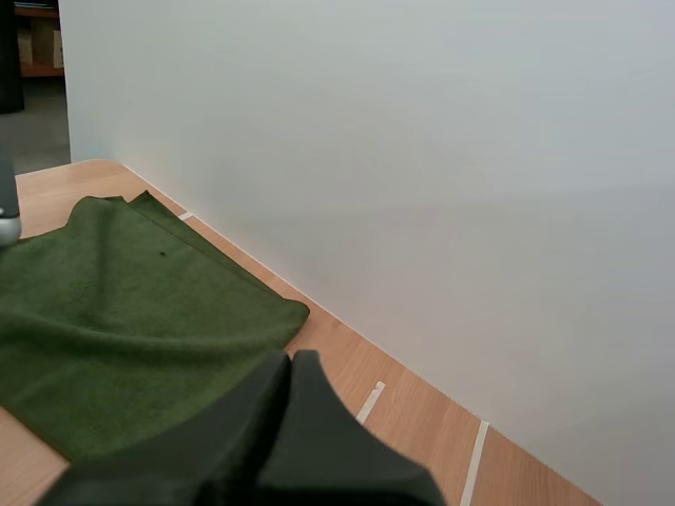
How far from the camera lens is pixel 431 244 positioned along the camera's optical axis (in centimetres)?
54.7

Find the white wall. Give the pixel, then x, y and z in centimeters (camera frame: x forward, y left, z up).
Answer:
[422,158], at (50.4, -9.9, 12.1)

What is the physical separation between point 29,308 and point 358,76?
1.602 feet

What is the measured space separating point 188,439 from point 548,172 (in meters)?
0.472

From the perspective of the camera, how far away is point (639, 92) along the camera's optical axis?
380 millimetres

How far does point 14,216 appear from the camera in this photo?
0.353 meters

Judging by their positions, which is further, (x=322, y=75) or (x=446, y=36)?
(x=322, y=75)

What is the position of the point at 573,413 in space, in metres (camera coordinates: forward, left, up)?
(0.551, -0.315, -0.215)

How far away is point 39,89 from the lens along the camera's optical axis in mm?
2192

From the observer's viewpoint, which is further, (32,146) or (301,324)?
(32,146)

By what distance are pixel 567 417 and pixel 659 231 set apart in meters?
0.285

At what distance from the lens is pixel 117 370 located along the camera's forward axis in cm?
47.5

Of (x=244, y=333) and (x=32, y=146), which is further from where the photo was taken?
(x=32, y=146)

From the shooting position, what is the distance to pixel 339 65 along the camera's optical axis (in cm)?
50.4

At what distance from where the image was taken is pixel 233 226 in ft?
2.327

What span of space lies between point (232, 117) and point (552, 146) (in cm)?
43.8

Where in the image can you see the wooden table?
[422,426]

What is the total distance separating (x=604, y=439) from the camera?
544 mm

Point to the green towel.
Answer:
[115,316]

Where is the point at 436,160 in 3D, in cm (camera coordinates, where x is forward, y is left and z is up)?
(49.7, -11.5, 11.7)
